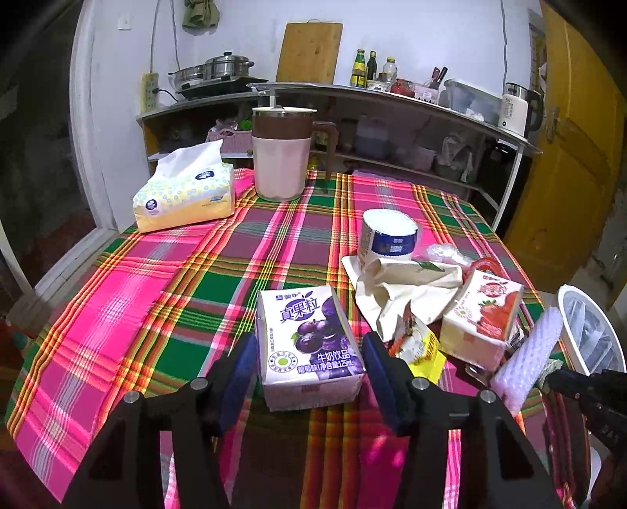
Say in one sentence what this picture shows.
A black robot gripper reaches toward a purple and white carton on a table with a bright plaid tablecloth, with kitchen shelves behind it.

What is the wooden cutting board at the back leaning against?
The white wall

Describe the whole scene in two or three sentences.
A table covered with a colorful plaid cloth holds a tissue pack, a lidded pitcher, a round white tub, crumpled packaging and small drink cartons. Black gripper fingers extend in from the bottom of the view on either side of a purple and white carton. Behind the table is a metal-edged counter with pots, bottles, a cutting board and a kettle, next to a yellowish wooden door.

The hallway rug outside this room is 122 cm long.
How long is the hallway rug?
The hallway rug is 122 cm long.

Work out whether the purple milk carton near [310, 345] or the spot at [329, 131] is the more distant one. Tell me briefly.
It's the spot at [329, 131].

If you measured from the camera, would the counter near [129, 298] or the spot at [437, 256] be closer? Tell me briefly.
That's the counter near [129, 298].

